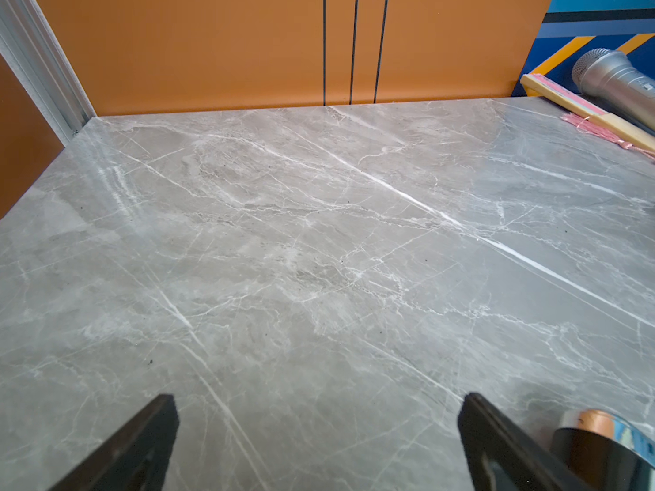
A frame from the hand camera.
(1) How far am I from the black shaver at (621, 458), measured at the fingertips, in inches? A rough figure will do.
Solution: about 5 in
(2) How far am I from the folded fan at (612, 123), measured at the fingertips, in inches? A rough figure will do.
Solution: about 17 in
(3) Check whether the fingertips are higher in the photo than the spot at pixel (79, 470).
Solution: yes
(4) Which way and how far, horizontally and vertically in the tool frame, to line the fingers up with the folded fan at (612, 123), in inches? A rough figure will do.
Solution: right 13 in; up 2 in
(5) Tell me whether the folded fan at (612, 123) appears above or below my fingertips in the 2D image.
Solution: above
